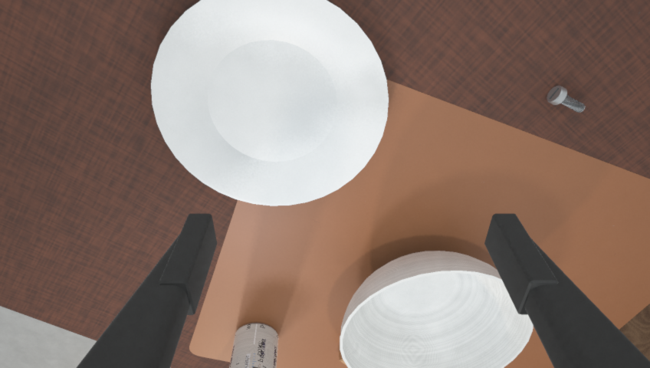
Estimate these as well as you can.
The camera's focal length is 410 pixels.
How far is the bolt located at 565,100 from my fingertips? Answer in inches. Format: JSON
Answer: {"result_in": 11.3}
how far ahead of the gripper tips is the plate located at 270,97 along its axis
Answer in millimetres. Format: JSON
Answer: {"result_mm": 211}
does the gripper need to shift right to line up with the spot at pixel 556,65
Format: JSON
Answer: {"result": true}
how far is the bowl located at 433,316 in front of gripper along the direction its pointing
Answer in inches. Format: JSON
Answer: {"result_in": 8.3}
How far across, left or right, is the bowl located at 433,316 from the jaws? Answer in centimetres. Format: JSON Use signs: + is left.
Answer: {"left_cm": -12.1}
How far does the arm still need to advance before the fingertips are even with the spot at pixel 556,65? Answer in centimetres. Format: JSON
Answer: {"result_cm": 22.2}
